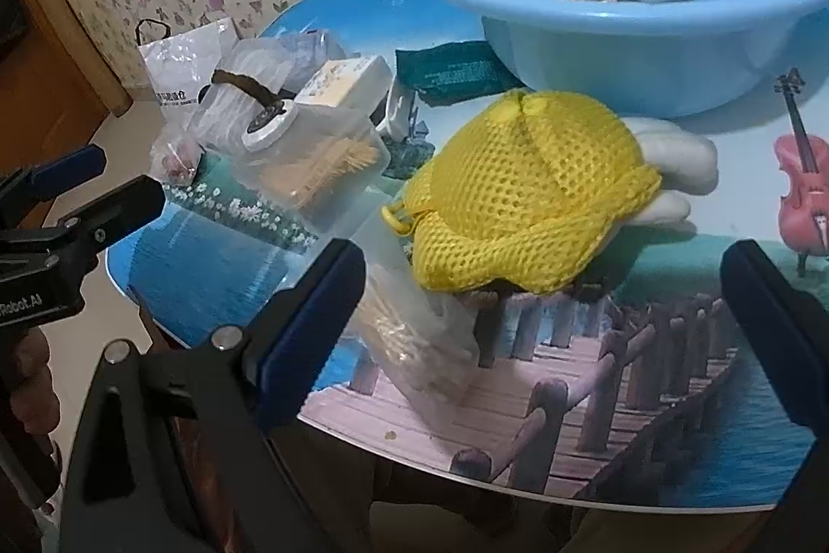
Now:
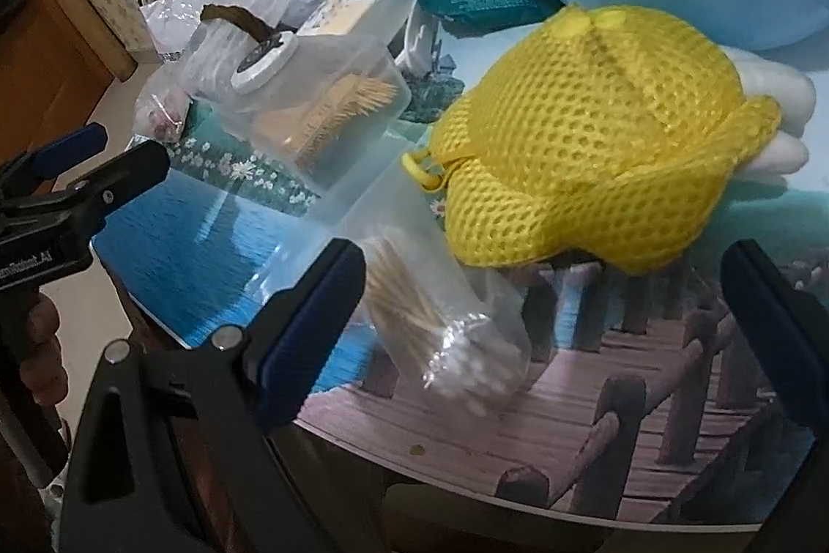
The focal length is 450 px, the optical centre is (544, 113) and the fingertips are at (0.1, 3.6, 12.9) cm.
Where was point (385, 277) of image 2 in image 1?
[369, 302]
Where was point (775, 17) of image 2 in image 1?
[698, 87]
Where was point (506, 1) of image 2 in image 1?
[471, 75]
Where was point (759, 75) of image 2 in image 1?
[661, 144]
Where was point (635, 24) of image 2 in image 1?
[553, 110]
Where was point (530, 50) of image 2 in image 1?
[475, 130]
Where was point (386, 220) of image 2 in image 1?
[369, 258]
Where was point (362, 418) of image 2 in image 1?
[348, 412]
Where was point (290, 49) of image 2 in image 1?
[292, 116]
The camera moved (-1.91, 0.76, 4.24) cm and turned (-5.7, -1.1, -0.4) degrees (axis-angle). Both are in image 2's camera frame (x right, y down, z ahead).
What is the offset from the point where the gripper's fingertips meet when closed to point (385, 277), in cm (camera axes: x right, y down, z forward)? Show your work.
Match in image 1: (369, 302)
Lens distortion: too large to triangulate
Depth by eye ≈ 11.5 cm
Right of the camera ≈ -4.5 cm
Down from the camera ≈ 4.6 cm
From the fingertips = (right, down, depth) − fingertips = (-4.5, 4.6, 11.5) − (0.1, 3.6, 12.9) = (-4.6, 1.0, -1.4) cm
Would closing now pinch that exact spot? maybe
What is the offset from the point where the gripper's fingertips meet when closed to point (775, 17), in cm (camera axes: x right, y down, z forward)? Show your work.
Match in image 1: (698, 87)
Lens distortion: too large to triangulate
Depth by eye ≈ 16.1 cm
Right of the camera ≈ 9.3 cm
Down from the camera ≈ -3.8 cm
From the fingertips = (right, down, depth) − fingertips = (9.3, -3.8, 16.1) − (0.1, 3.6, 12.9) = (9.2, -7.4, 3.2) cm
Would closing now pinch that exact spot? no
